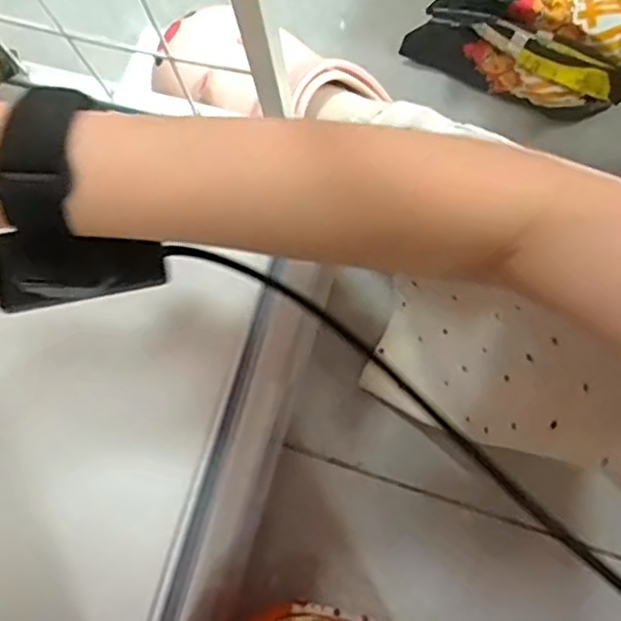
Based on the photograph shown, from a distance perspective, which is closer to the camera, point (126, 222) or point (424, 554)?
point (126, 222)

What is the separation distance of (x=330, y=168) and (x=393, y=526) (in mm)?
305

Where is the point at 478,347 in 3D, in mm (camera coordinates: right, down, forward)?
(97, 21, 395)

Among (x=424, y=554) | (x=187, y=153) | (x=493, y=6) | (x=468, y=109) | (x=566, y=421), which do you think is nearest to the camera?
(x=187, y=153)

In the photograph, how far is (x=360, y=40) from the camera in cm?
53.6

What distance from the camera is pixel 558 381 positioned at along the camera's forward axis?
32.3 cm

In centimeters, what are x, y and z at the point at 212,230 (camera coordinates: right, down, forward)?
(-3.5, -2.9, 24.6)

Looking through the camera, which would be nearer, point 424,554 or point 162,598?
point 162,598

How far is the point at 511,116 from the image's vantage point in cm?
51.5

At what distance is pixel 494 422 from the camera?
0.38 metres

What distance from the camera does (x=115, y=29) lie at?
547 millimetres

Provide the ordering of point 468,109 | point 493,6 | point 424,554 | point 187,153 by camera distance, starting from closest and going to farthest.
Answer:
1. point 187,153
2. point 493,6
3. point 424,554
4. point 468,109

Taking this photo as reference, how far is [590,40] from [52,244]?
0.33 meters

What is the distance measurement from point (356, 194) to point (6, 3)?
44.7 centimetres

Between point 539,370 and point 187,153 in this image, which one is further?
point 539,370

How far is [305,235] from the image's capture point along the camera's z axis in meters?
0.24

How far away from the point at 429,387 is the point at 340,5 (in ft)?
1.05

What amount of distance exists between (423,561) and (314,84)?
1.034ft

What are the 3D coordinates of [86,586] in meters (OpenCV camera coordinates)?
(-0.106, 0.129, 0.338)

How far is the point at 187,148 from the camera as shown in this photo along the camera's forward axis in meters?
0.24

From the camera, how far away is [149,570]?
0.34 meters

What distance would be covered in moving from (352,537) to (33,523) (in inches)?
8.09

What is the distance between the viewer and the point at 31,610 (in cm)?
33.5
